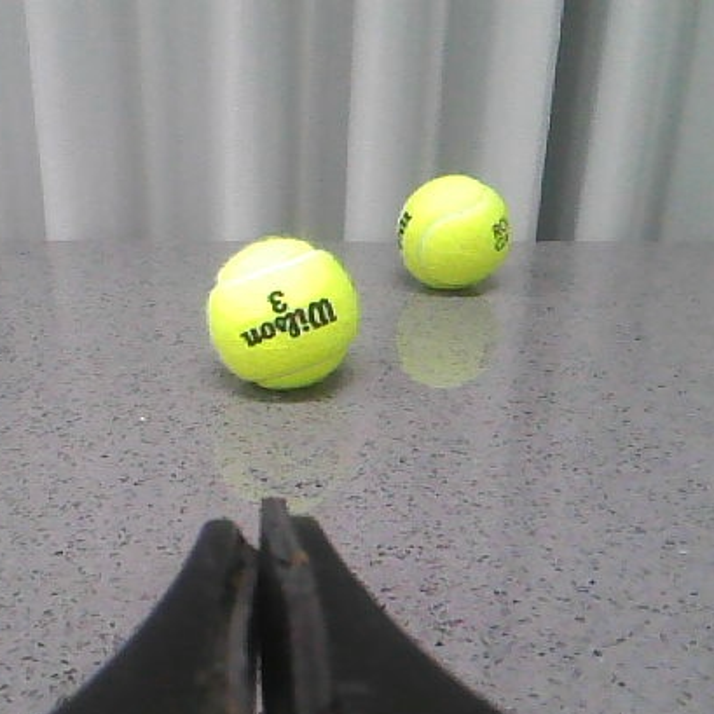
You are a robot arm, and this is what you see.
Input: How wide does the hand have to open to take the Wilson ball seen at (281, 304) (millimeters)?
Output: about 64 mm
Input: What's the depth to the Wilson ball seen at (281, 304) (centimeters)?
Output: about 35.7 cm
